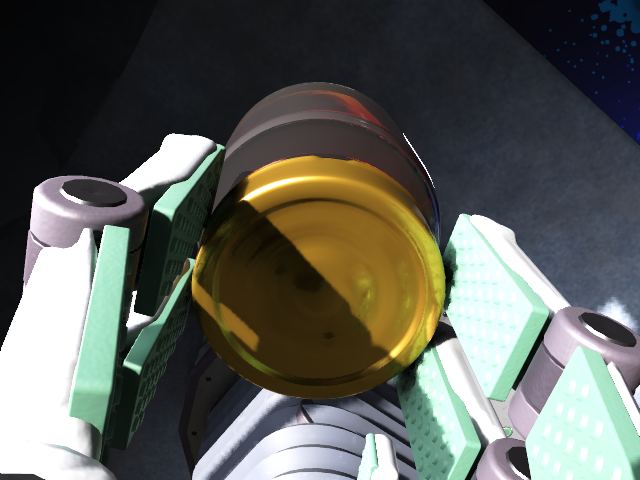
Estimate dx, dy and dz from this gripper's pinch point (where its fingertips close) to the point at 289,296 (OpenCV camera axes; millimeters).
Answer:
(-6, -2, 0)

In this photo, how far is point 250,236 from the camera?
0.406ft

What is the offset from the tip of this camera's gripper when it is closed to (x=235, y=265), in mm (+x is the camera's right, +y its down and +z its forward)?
(-18, -9, -2)

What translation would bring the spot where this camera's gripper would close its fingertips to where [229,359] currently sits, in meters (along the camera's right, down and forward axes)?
(-0.021, 0.014, 0.006)

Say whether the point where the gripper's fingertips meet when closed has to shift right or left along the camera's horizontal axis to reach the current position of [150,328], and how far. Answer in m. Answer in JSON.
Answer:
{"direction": "left", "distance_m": 0.032}

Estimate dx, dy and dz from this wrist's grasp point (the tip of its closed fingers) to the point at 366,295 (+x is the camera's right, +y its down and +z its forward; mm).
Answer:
(11, -2, 1)

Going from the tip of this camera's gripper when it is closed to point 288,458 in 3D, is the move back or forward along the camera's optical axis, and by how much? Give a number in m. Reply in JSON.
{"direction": "forward", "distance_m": 0.478}

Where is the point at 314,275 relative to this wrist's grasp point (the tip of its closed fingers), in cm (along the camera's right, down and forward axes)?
(0.0, -0.6, -0.2)

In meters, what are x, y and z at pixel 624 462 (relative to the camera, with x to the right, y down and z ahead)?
(0.033, 0.024, 0.063)

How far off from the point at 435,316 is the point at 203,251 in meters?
0.054

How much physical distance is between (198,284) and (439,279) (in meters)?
0.054

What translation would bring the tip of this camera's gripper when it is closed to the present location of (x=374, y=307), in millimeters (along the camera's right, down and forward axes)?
(13, 1, 3)

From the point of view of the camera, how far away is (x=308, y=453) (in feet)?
1.990

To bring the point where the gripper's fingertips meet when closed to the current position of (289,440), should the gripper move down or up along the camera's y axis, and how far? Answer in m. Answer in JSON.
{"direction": "down", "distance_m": 0.209}

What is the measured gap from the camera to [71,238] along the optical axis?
78 mm

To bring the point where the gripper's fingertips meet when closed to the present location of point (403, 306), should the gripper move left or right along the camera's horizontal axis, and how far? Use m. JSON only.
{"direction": "right", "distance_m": 0.020}

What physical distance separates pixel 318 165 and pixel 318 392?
55mm

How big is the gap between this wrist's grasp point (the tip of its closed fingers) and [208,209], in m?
0.033

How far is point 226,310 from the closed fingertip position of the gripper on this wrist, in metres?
0.021

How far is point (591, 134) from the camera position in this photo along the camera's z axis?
3.339 ft
